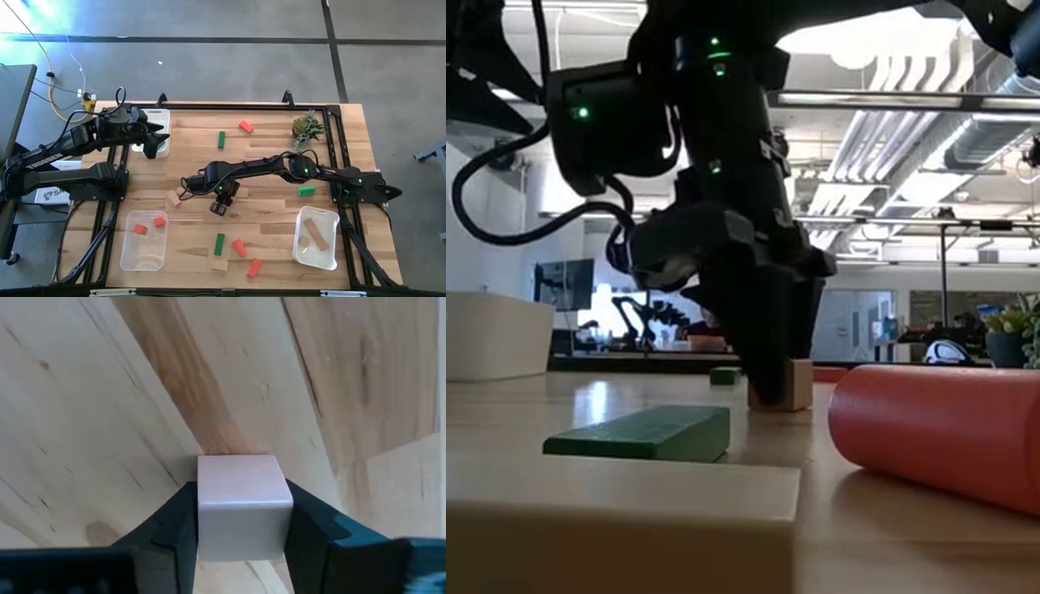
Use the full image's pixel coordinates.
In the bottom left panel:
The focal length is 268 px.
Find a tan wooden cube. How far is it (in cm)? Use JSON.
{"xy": [241, 506], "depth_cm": 8.3}
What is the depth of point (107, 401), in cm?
9.3
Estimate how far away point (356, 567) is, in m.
0.053
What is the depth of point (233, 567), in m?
0.147
